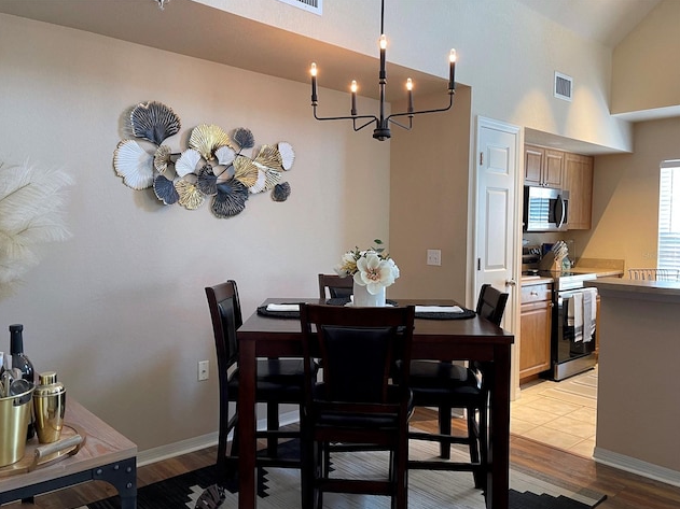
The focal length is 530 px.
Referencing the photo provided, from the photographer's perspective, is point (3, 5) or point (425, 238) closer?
point (3, 5)

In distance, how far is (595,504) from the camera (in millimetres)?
2506

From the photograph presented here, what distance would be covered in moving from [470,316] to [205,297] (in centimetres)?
153

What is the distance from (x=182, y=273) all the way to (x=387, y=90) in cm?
187

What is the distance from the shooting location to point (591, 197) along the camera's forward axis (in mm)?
5736

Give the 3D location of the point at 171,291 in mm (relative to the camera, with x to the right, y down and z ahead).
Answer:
(-936, 204, 2931)

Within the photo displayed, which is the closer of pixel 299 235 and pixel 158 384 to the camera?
pixel 158 384

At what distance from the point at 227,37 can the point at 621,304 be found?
2.52 metres

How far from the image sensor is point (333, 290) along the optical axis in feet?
10.4

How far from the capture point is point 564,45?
4355 mm

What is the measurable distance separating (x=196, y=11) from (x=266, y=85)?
3.12 ft

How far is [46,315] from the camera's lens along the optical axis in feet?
8.23

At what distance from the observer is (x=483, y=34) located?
3630mm

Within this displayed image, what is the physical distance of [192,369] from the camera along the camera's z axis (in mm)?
3036

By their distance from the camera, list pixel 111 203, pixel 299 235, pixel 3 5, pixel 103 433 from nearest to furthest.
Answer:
pixel 103 433
pixel 3 5
pixel 111 203
pixel 299 235

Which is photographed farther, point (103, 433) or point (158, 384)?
point (158, 384)

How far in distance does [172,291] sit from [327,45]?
1.58 meters

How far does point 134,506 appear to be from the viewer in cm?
138

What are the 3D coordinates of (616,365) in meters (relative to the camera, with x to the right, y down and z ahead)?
(1.53, 0.61, 2.91)

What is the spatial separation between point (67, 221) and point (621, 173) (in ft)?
17.1

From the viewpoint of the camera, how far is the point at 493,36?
370cm

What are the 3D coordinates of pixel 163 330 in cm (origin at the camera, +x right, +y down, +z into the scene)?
(-98, 42, 291)

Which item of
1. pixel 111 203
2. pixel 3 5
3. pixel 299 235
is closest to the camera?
pixel 3 5
